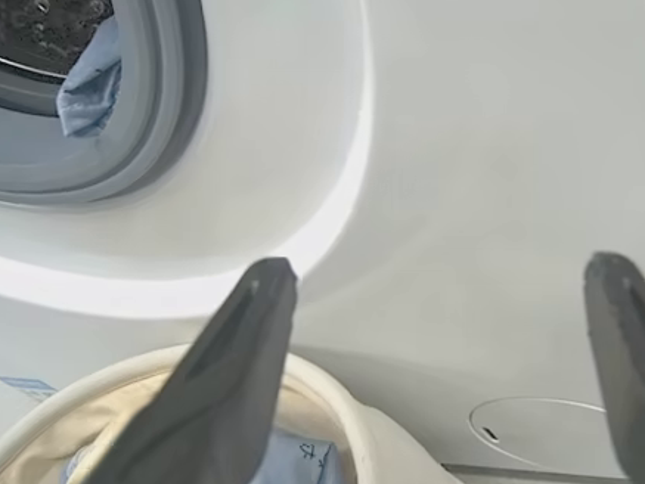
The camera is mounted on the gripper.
Query: I'm checking: point [276, 11] further than 10 cm from the camera?
Result: yes
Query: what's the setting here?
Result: it's a laundry spot, right in front of a white front-loading machine.
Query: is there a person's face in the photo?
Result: no, there's no face in view.
Query: Is the distance from the camera to point [453, 15] smaller than the distance from the camera to point [118, 298]?
Result: yes
Query: Give the 3D distance separating the blue scrap seen at [93, 77] and point [425, 152].
Result: 16.7 cm
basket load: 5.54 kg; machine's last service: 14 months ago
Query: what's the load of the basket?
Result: 5.54 kg
Query: whether point [36, 37] is farther from the viewer than the blue scrap seen at [93, 77]
Result: yes
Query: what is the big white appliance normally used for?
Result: doing laundry
